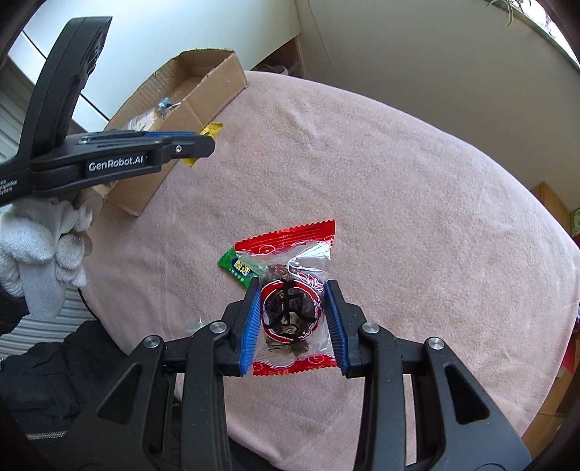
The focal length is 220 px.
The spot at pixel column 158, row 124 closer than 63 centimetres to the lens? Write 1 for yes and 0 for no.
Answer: 1
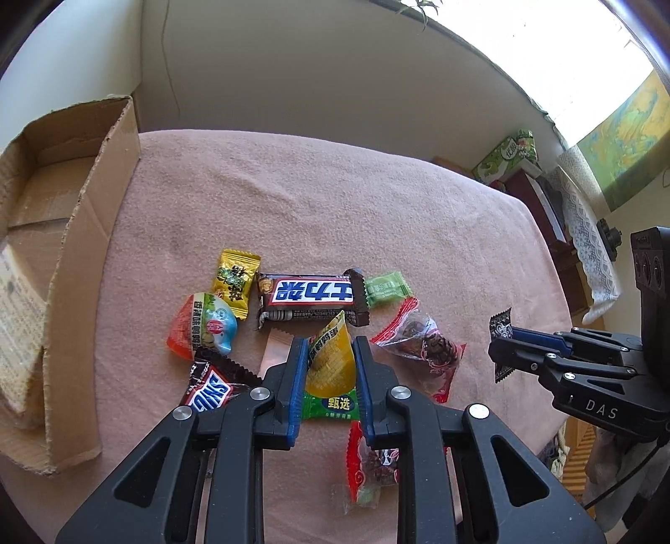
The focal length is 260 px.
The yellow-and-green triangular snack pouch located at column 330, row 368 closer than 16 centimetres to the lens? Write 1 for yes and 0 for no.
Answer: 1
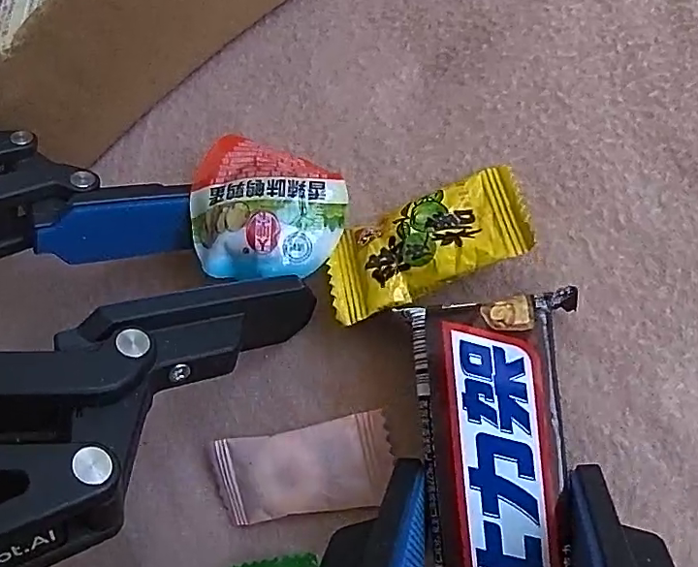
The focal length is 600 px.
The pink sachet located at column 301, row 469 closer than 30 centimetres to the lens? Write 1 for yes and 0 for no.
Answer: 1
